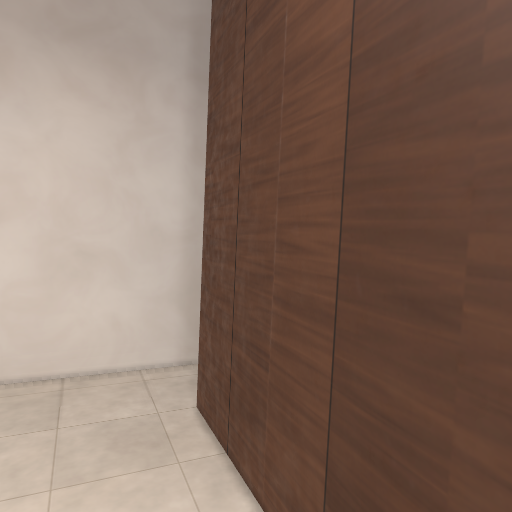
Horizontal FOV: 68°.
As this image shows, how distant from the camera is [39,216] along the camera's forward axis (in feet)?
6.40

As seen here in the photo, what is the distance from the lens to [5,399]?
5.840 feet

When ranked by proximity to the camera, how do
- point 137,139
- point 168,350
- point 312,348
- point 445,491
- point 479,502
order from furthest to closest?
point 168,350 → point 137,139 → point 312,348 → point 445,491 → point 479,502

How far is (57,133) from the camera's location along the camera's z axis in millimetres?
1958

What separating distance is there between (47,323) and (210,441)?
1.11 meters

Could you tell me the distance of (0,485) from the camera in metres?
1.20

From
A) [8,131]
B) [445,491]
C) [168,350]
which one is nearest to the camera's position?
[445,491]

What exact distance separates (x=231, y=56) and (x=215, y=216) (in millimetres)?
615

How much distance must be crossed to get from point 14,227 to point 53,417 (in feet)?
3.10

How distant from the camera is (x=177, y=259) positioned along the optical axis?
2269mm

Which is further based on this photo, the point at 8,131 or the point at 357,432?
the point at 8,131

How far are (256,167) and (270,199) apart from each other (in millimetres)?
156

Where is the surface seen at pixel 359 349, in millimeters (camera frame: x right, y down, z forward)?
(208, 188, 763)

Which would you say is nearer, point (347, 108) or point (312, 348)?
point (347, 108)

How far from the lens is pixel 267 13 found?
46.07 inches

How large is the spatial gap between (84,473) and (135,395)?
612mm

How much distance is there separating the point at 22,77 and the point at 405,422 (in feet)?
7.22

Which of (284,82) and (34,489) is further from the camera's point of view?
(34,489)

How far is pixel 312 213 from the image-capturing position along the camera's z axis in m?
0.93

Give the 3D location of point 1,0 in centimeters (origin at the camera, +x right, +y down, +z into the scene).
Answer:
(-121.8, -122.2, 181.9)

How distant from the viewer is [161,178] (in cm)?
219.5

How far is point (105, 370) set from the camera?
7.032 feet

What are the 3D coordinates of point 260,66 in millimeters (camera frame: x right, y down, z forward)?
(14, -603, 1210)
